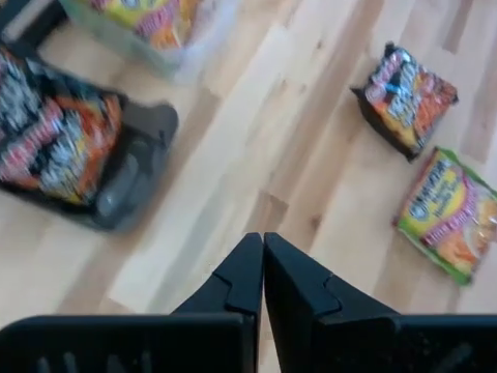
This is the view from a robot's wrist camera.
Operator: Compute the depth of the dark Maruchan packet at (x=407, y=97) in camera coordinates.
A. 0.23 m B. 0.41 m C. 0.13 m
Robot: B.
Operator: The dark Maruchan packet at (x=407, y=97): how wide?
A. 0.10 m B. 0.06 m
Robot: A.
